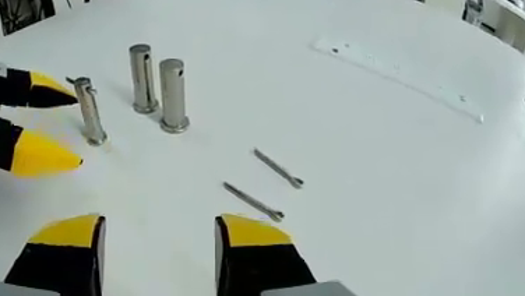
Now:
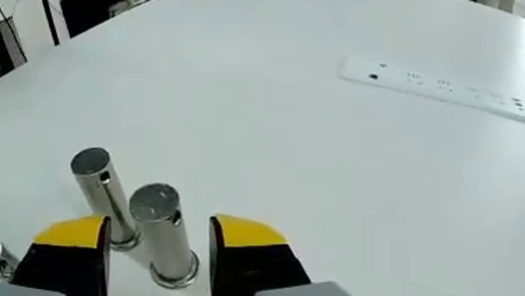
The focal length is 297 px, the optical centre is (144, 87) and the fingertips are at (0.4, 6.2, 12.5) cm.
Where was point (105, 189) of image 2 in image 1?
[144, 66]
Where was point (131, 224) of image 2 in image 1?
[153, 97]
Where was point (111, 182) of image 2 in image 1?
[148, 63]
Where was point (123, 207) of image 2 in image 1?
[151, 85]
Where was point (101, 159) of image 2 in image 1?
[145, 48]
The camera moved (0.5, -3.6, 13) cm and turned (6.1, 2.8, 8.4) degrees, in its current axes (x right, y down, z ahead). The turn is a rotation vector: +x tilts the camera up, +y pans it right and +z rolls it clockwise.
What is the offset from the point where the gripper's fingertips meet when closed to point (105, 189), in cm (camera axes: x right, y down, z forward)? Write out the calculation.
In image 1: (144, 66)
Lens distortion: small
Corrected for the turn = (144, 66) rotated by (-6.1, -2.8, -8.4) degrees = (129, 99)
Parallax in y = 99 − 189 = -90 px
Pixels from centre = 99 − 87 = 12 px
Depth = (focal length × move down − pixels from centre × move ahead) ÷ parallax = (297 × (-3.6) − 12 × 13) ÷ (-90) = (-1069.2 − 156) ÷ (-90) = -1225.2 ÷ (-90) = 13.6 cm
Right of the camera ≈ -1.9 cm
Down from the camera ≈ 4.9 cm
Offset = (right, down, depth) − fingertips = (-1.9, 4.9, 13.6) − (0.4, 6.2, 12.5) = (-2.3, -1.3, 1.1) cm
Between the fingers? maybe
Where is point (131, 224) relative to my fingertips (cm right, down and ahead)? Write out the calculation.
In image 1: (153, 97)
Lens distortion: too large to triangulate
Depth ≈ 15.3 cm
Right of the camera ≈ -0.7 cm
Down from the camera ≈ 7.6 cm
Offset = (right, down, depth) − fingertips = (-0.7, 7.6, 15.3) − (0.4, 6.2, 12.5) = (-1.1, 1.4, 2.8) cm
Between the fingers? no
